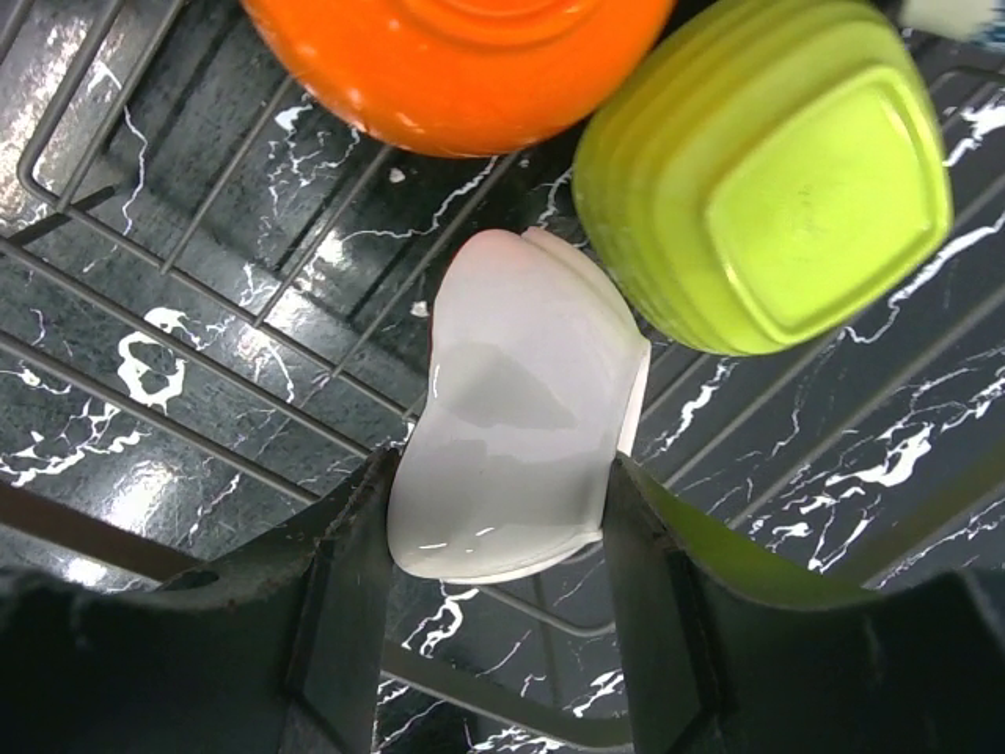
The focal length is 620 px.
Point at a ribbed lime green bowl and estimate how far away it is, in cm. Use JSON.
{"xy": [762, 181], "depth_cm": 15.4}
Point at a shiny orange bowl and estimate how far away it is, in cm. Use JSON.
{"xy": [437, 77], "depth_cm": 13.2}
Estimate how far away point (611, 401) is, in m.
0.132
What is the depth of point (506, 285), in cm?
12.6
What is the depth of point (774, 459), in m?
0.300
